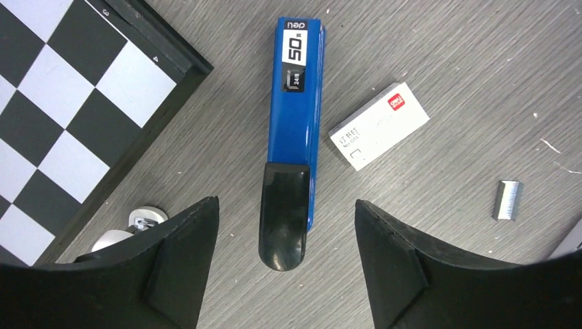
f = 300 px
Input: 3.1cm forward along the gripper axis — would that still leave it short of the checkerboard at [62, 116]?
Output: yes
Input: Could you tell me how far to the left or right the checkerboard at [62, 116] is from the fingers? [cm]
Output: left by 13.8
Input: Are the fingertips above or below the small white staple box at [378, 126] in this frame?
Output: below
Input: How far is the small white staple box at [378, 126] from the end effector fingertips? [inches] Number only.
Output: 3.2
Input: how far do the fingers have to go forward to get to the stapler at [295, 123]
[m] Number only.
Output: 0.040
